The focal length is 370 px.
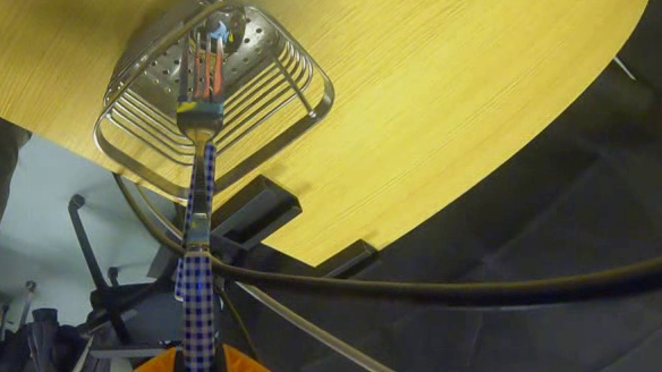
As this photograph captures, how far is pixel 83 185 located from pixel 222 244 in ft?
2.817

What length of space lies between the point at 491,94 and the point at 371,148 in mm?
122

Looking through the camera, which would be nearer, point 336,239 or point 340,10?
point 340,10

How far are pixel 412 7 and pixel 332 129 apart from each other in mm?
123

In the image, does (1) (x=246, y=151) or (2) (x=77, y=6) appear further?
(1) (x=246, y=151)

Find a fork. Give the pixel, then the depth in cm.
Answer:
[198, 284], 11.8 cm

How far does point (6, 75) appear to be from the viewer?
0.169 meters

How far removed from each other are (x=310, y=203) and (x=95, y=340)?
69.1 cm

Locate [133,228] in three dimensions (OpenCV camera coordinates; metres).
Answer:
(-0.646, 0.163, 1.071)

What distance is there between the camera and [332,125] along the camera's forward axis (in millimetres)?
273

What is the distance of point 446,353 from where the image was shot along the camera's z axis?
2.001 ft

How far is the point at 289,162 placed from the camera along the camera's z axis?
290 millimetres

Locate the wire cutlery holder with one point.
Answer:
(247, 108)

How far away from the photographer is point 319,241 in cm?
36.8

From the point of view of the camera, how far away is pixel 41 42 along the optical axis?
0.165 metres

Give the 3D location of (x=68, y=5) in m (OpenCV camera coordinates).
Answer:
(-0.148, -0.136, 0.156)

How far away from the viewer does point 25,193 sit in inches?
33.49

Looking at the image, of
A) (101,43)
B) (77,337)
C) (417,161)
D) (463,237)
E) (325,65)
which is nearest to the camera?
(101,43)

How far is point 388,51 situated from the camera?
0.780 ft
